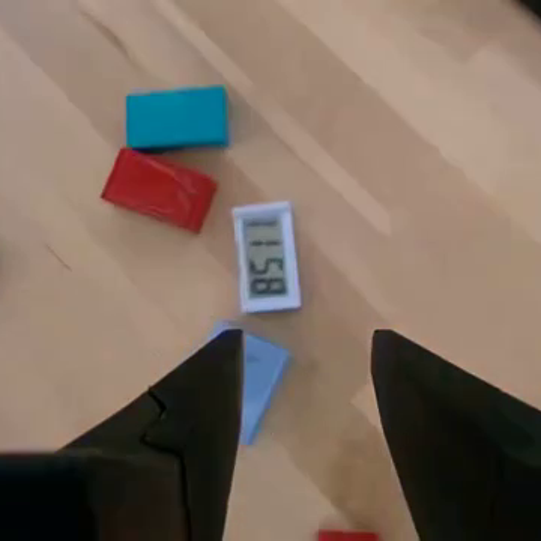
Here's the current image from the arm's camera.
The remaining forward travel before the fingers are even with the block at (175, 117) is 21.4 cm.
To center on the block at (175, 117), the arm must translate left.
